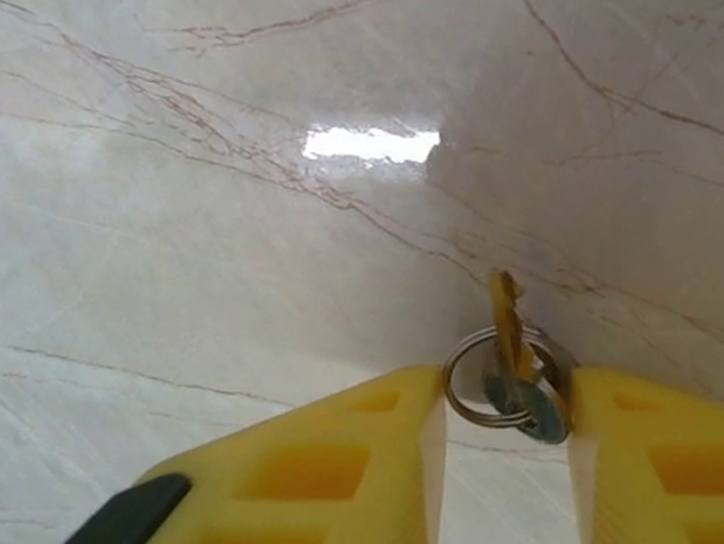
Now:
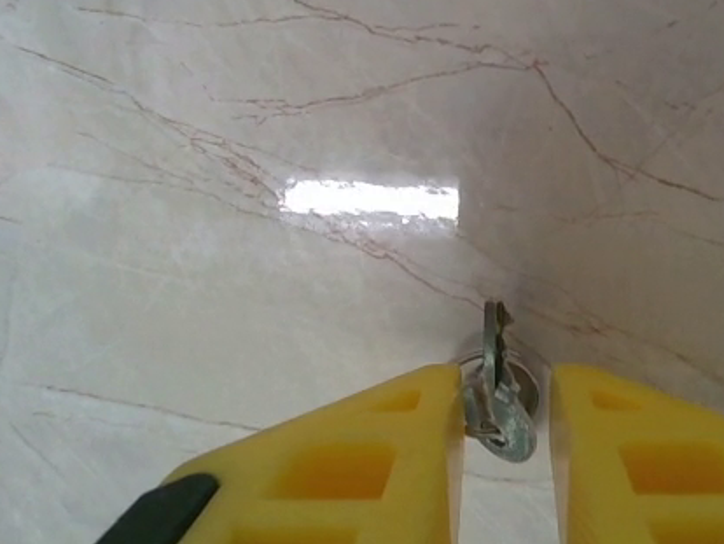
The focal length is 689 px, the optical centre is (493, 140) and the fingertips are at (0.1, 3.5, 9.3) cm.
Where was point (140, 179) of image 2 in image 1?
[78, 123]
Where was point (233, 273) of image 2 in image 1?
[187, 227]
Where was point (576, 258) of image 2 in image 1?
[566, 207]
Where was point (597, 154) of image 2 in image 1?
[586, 83]
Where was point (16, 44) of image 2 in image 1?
out of view
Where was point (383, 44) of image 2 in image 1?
out of view
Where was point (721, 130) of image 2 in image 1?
out of view
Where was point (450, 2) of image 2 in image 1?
out of view
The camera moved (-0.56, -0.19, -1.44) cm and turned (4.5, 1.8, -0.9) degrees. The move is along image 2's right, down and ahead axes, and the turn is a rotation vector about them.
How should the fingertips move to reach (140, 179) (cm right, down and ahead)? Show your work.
In image 1: (78, 123)
Lens distortion: small
With the camera's turn undone = (78, 123) rotated by (-4.5, -1.8, 0.9) degrees = (47, 171)
Parallax in x = 47 - 140 = -93 px
Pixels from centre = 47 - 493 = -446 px
Depth = (focal length * move right - pixels from centre * move ahead) / parallax = (689 * (-0.56) - (-446) * (-1.44)) / (-93) = (-385.84 - 642.24) / (-93) = -1028.08 / (-93) = 11.1 cm
Right of the camera = (x - centre x) * depth / focal length = (140 - 493) * 11.1 / 689 = -5.7 cm
Down from the camera = (y - centre y) * depth / focal length = (179 - 140) * 11.1 / 689 = 0.6 cm
From the fingertips = (right, down, depth) - fingertips = (-5.7, 0.6, 11.1) - (0.1, 3.5, 9.3) = (-5.8, -2.9, 1.8) cm
If I closed now, would that point be between the fingertips? no
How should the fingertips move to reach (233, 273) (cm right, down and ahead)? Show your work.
In image 1: (187, 227)
Lens distortion: small
With the camera's turn undone = (187, 227) rotated by (-4.5, -1.8, 0.9) degrees = (155, 279)
Parallax in x = 155 - 233 = -78 px
Pixels from centre = 155 - 493 = -338 px
Depth = (focal length * move right - pixels from centre * move ahead) / parallax = (689 * (-0.56) - (-338) * (-1.44)) / (-78) = (-385.84 - 486.72) / (-78) = -872.56 / (-78) = 11.2 cm
Right of the camera = (x - centre x) * depth / focal length = (233 - 493) * 11.2 / 689 = -4.2 cm
Down from the camera = (y - centre y) * depth / focal length = (273 - 140) * 11.2 / 689 = 2.2 cm
From the fingertips = (right, down, depth) - fingertips = (-4.2, 2.2, 11.2) - (0.1, 3.5, 9.3) = (-4.3, -1.3, 1.9) cm
If I closed now, would that point be between the fingertips? no
